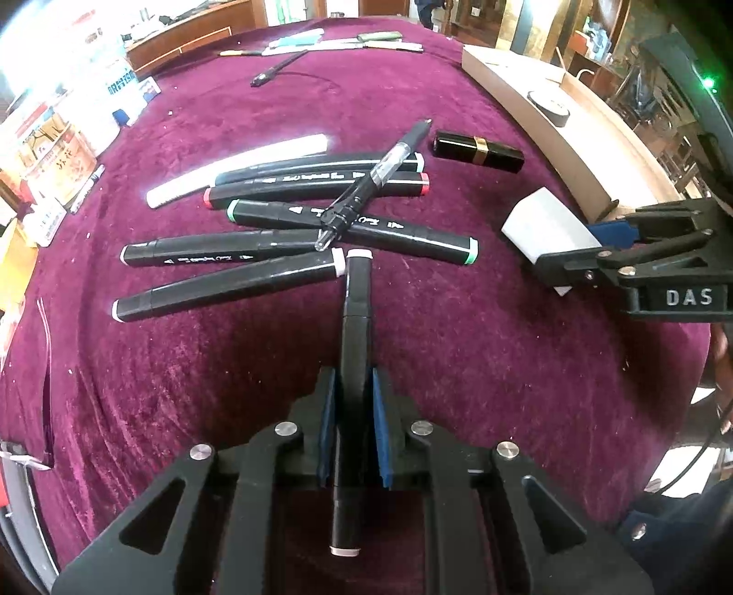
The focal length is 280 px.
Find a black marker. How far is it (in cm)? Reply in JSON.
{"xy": [281, 273], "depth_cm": 13.4}
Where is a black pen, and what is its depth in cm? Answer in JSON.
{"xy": [268, 75], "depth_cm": 25.0}
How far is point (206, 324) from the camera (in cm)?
13.8
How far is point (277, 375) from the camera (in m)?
0.13
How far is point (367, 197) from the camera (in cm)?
14.3
